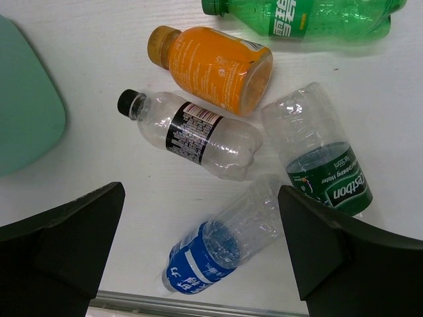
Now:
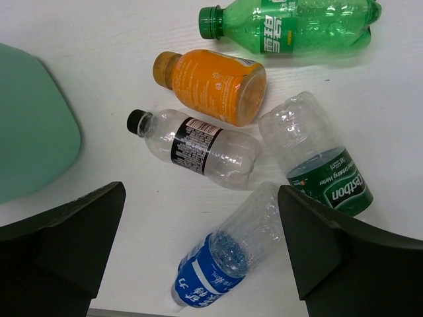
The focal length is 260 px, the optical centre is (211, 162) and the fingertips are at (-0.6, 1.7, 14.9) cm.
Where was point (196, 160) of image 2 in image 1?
[193, 150]
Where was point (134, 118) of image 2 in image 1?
[126, 99]
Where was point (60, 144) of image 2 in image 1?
[43, 123]
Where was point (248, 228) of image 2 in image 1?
[245, 222]
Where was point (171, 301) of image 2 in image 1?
[161, 286]
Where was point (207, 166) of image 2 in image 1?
[204, 157]
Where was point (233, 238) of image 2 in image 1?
[229, 231]
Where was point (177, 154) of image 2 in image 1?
[173, 143]
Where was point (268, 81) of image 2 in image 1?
[274, 66]
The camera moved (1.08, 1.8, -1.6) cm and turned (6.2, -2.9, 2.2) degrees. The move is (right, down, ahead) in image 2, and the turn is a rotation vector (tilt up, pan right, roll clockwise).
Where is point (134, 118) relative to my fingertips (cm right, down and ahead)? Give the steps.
Same point in image 1: (126, 99)
Lens distortion: small
With the camera's turn undone = (126, 99) rotated by (-6.2, 2.9, -2.2) degrees = (140, 132)
Parallax in y = 132 - 118 = 14 px
Pixels from centre = 132 - 162 = -30 px
Depth = (focal length · move down - pixels from centre · move ahead) / parallax = (260 · 1.8 - (-30) · (-1.6)) / 14 = (468 - 48) / 14 = 420 / 14 = 30.0 cm
Right of the camera = (x - centre x) · depth / focal length = (134 - 211) · 30.0 / 260 = -8.9 cm
Down from the camera = (y - centre y) · depth / focal length = (118 - 162) · 30.0 / 260 = -5.1 cm
Offset = (right, down, depth) - fingertips = (-8.9, -5.1, 30.0) - (-0.6, 1.7, 14.9) = (-8.3, -6.8, 15.1) cm
Between the fingers? no
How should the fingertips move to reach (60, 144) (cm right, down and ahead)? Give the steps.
Same point in image 1: (43, 123)
Lens distortion: small
With the camera's turn undone = (43, 123) rotated by (-6.2, 2.9, -2.2) degrees = (62, 158)
Parallax in y = 158 - 144 = 14 px
Pixels from centre = 158 - 162 = -4 px
Depth = (focal length · move down - pixels from centre · move ahead) / parallax = (260 · 1.8 - (-4) · (-1.6)) / 14 = (468 - 6.4) / 14 = 461.6 / 14 = 33.0 cm
Right of the camera ≈ -19.4 cm
Down from the camera ≈ -2.3 cm
Offset = (right, down, depth) - fingertips = (-19.4, -2.3, 33.0) - (-0.6, 1.7, 14.9) = (-18.8, -4.0, 18.1) cm
Between the fingers? no
